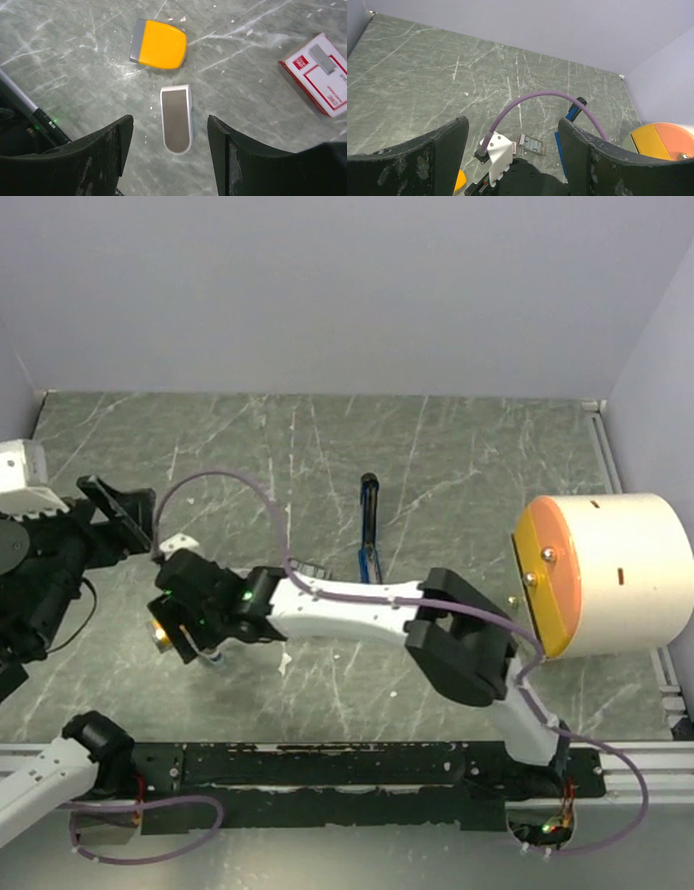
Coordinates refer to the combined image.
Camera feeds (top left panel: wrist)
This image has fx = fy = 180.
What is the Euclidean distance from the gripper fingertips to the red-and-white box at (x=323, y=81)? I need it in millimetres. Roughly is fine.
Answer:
139 mm.
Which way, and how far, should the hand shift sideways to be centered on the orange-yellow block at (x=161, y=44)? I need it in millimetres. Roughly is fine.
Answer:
Left by 9 mm.
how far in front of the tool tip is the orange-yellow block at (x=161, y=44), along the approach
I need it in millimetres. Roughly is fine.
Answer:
66 mm.
